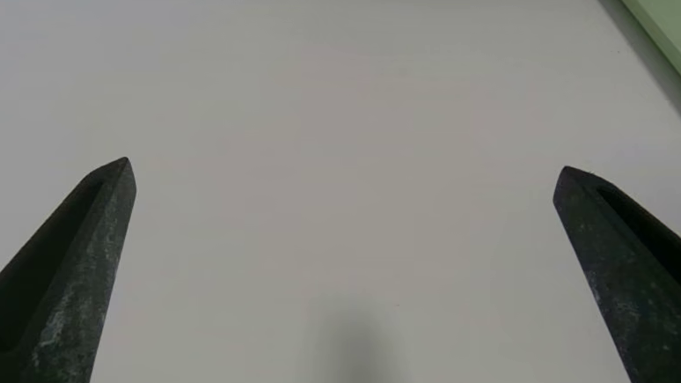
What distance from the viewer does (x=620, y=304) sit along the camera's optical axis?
3.99 inches

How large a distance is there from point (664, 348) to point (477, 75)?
0.246 metres

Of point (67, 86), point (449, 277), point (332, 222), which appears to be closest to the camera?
point (449, 277)

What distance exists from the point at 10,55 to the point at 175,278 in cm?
21.6

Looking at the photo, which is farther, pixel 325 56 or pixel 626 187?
pixel 325 56

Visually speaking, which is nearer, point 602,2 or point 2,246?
point 2,246

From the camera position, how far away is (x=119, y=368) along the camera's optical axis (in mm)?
186

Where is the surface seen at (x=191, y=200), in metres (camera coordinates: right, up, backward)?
(-0.065, -0.004, -0.244)

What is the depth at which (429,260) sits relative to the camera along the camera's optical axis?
0.731 feet

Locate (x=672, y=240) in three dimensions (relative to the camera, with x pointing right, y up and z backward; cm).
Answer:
(5.5, -0.8, -9.7)

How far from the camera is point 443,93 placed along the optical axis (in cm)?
30.4

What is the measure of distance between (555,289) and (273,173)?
4.97 inches

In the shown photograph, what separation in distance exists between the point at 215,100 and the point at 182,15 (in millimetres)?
104

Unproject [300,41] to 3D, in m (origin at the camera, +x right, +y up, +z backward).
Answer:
(-0.025, 0.090, -0.342)

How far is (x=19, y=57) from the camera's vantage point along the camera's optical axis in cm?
33.0

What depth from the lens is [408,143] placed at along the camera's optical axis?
274 millimetres

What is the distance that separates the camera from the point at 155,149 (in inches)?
10.57

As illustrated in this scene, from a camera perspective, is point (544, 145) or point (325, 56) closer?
point (544, 145)

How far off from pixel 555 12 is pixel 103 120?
0.927 ft

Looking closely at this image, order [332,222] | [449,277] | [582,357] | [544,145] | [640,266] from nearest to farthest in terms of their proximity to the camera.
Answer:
[640,266] < [582,357] < [449,277] < [332,222] < [544,145]

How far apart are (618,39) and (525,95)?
0.293ft

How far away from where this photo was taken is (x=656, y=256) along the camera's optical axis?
0.097 meters

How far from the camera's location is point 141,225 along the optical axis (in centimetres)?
23.3
